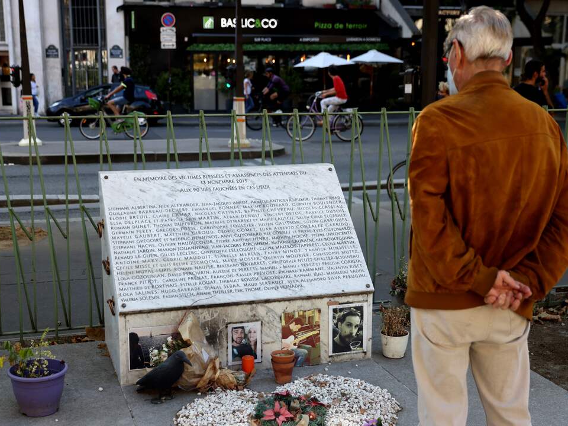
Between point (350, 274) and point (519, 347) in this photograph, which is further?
point (350, 274)

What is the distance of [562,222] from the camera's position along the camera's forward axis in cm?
268

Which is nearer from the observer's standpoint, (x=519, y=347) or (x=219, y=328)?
(x=519, y=347)

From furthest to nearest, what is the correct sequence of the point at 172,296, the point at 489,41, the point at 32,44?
the point at 32,44 > the point at 172,296 > the point at 489,41

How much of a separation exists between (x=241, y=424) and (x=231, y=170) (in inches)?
70.6

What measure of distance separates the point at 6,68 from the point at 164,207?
1035 inches

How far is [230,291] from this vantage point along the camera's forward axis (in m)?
4.36

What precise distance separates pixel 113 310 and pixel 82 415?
26.1 inches

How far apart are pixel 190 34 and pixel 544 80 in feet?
72.7

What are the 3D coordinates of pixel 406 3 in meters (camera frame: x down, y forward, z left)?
(-9.81, 33.67, -5.73)

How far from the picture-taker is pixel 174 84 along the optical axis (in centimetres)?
2818

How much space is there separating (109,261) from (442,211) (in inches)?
97.5

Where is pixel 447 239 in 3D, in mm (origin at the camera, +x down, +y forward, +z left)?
(91, 2494, -568)

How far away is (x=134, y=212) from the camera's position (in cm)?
448

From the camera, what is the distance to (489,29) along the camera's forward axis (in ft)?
8.15

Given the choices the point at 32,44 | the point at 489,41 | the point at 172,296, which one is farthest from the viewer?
the point at 32,44

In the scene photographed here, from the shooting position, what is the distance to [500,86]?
258 centimetres

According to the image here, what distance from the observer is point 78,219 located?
9529mm

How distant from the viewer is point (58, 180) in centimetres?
1251

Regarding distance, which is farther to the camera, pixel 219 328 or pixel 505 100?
pixel 219 328

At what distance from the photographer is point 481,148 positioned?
248 centimetres

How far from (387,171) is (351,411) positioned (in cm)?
1012

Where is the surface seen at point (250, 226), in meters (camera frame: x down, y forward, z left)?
(0.09, 4.63, 0.22)
